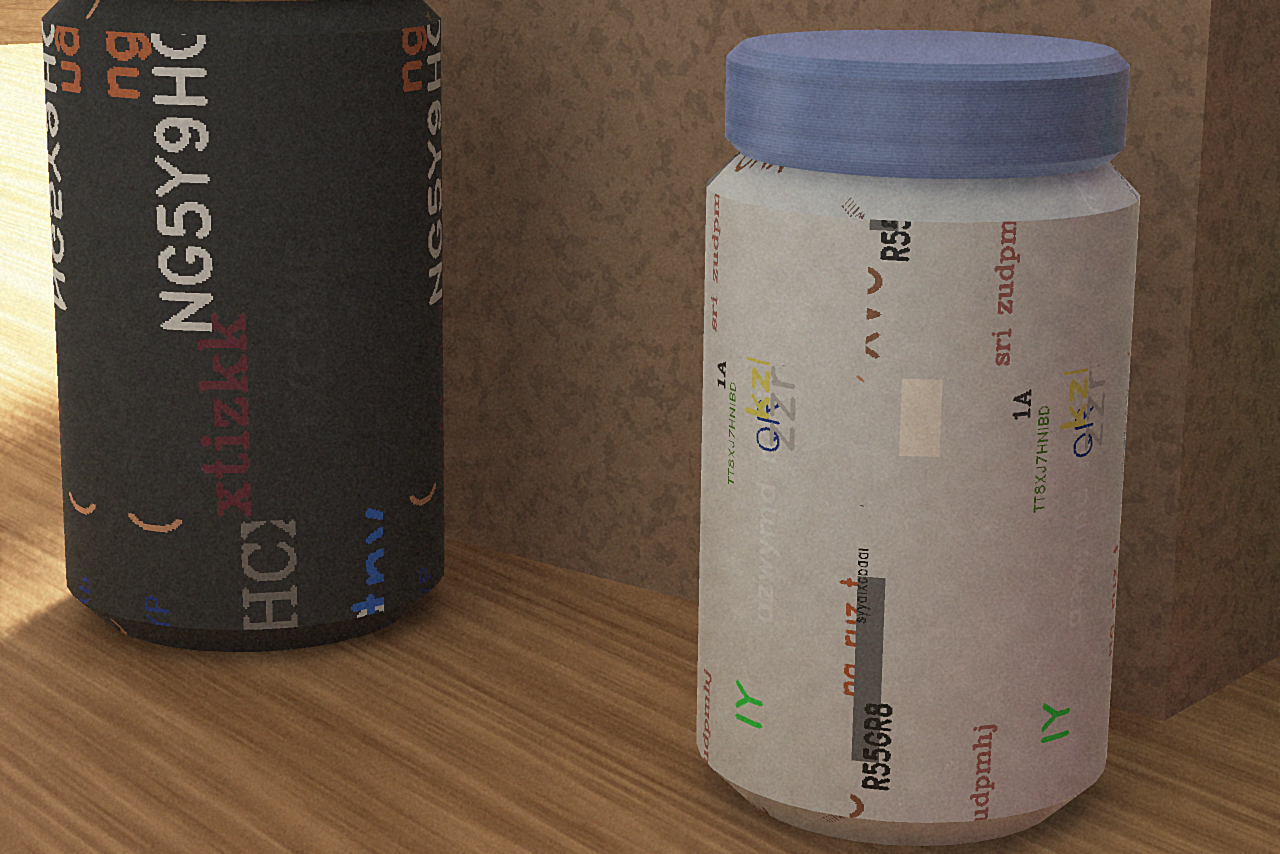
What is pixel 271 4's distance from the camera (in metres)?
0.404

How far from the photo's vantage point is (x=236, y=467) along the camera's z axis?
0.417 metres

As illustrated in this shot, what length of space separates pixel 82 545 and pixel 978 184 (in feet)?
0.598

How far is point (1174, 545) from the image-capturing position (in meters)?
0.397

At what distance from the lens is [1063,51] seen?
13.57 inches

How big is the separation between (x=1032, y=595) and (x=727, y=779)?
0.053 metres

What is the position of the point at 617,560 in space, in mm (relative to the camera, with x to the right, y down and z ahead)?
(-4, 25, 472)

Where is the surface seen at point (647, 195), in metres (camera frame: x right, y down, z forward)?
(0.001, -0.042, 0.451)

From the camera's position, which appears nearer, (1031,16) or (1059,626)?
(1059,626)

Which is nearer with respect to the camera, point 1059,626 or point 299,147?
point 1059,626

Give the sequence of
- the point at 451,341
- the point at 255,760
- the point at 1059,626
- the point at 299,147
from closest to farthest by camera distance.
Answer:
the point at 1059,626, the point at 255,760, the point at 299,147, the point at 451,341

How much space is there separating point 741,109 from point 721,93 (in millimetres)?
95

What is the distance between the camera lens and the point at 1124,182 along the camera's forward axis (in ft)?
1.143

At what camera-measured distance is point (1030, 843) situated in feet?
1.164

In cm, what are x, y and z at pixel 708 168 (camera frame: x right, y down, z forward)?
(1.2, -4.5, 44.2)

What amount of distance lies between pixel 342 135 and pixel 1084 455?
13.8 centimetres

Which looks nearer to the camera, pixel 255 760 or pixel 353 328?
pixel 255 760

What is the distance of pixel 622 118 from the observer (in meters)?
0.452

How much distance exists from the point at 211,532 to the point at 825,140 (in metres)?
0.142

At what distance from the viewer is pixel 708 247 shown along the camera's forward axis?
35.4 centimetres

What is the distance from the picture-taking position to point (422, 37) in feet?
1.384

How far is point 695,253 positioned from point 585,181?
0.091 feet

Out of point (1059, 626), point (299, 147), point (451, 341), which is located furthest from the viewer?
point (451, 341)
